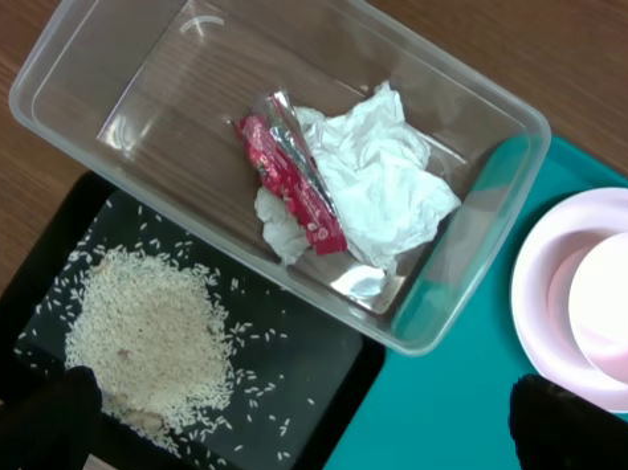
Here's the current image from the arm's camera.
The photo shows the round pale pink plate at pixel (604, 212), relative to the red wrapper, on the right.
direction to move the round pale pink plate at pixel (604, 212) to reach the shallow black rectangular plastic tray at pixel (327, 359), left or right: left
The round pale pink plate at pixel (604, 212) is the target; the vertical direction the shallow black rectangular plastic tray at pixel (327, 359) needs to travel in the image is up.
The vertical direction in the picture that takes the round pale pink plate at pixel (604, 212) to the red wrapper is up.
